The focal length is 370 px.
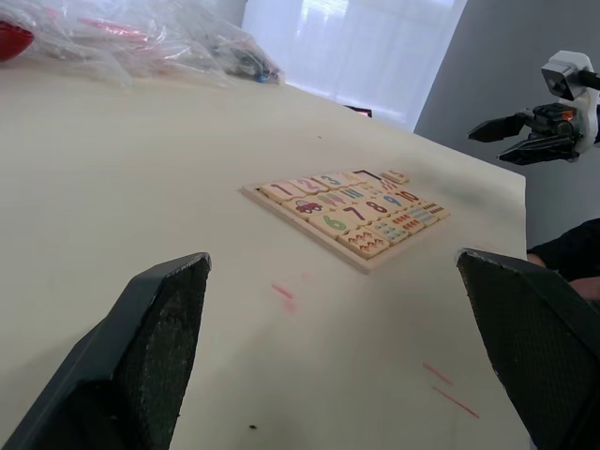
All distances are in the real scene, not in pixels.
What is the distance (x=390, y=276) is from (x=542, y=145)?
1.121 feet

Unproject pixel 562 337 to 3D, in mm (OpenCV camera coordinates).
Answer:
(45, 19, 62)

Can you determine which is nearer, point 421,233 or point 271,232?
point 271,232

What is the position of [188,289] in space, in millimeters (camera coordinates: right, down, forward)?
(-26, 15, 86)

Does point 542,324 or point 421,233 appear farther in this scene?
point 421,233

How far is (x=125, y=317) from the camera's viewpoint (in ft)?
0.209

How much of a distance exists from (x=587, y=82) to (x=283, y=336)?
463 millimetres

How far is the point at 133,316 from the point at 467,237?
34.7 centimetres

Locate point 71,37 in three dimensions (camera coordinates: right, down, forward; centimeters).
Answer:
(-27.9, -23.0, 44.6)

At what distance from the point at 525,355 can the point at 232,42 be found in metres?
0.859

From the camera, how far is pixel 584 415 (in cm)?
6.1

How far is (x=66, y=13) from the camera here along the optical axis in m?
0.449

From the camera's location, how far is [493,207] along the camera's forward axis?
46.7 centimetres

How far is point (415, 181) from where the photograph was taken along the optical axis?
476mm

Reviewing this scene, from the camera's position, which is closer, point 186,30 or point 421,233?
point 421,233

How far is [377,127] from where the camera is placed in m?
0.743

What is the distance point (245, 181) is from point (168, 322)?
25.0cm

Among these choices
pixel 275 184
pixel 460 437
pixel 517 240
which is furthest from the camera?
pixel 517 240

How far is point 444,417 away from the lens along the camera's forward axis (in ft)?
0.517

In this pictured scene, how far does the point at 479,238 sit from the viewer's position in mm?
362

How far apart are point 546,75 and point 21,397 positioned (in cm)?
54.9

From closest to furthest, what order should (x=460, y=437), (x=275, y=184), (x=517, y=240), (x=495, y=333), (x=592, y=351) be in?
1. (x=592, y=351)
2. (x=495, y=333)
3. (x=460, y=437)
4. (x=275, y=184)
5. (x=517, y=240)

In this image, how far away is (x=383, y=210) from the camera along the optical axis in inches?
13.45
